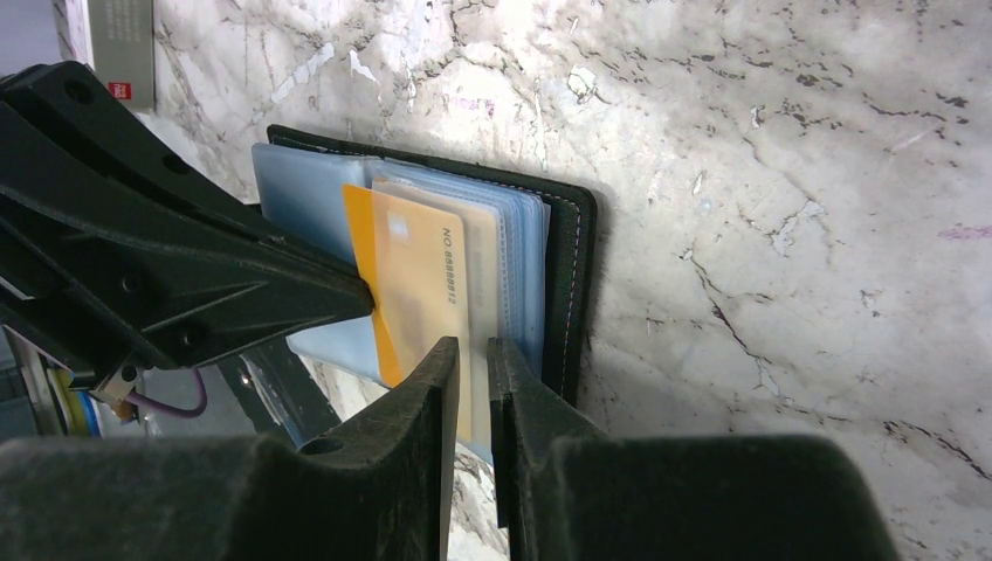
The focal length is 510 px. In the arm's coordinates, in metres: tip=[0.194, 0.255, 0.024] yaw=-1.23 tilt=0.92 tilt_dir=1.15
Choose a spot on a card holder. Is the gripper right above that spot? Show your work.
Card holder: at (570, 199)
Spot straight below the gripper: (488, 341)
Gap right in the picture: about 0.025 m
Gap up in the picture: about 0.043 m
Picture right, in the arm's axes = (cos(yaw), sin(yaw)) = (cos(-1.23), sin(-1.23)) = (0.334, -0.942)
Picture up, in the arm's axes = (-sin(yaw), cos(yaw)) = (0.942, 0.334)
Move = gap right * picture right + gap up * picture up = 0.025 * (0.334, -0.942) + 0.043 * (0.942, 0.334) = (0.049, -0.009) m
Target = tip + move = (0.194, 0.255) + (0.049, -0.009) = (0.243, 0.246) m
Distance to move = sqrt(0.049^2 + (-0.009)^2) = 0.050 m
Lined up (within 0.02 m)? 0.050 >= 0.02, so no
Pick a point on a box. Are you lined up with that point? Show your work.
Box: at (104, 26)
Spot straight below the gripper: (488, 341)
Gap right in the picture: about -0.317 m
Gap up in the picture: about 0.124 m
Picture right, in the arm's axes = (cos(yaw), sin(yaw)) = (cos(-1.23), sin(-1.23)) = (0.334, -0.942)
Picture up, in the arm's axes = (-sin(yaw), cos(yaw)) = (0.942, 0.334)
Move = gap right * picture right + gap up * picture up = -0.317 * (0.334, -0.942) + 0.124 * (0.942, 0.334) = (0.011, 0.340) m
Target = tip + move = (0.194, 0.255) + (0.011, 0.340) = (0.205, 0.595) m
Distance to move = sqrt(0.011^2 + 0.340^2) = 0.340 m
Lined up (within 0.02 m)? 0.340 >= 0.02, so no
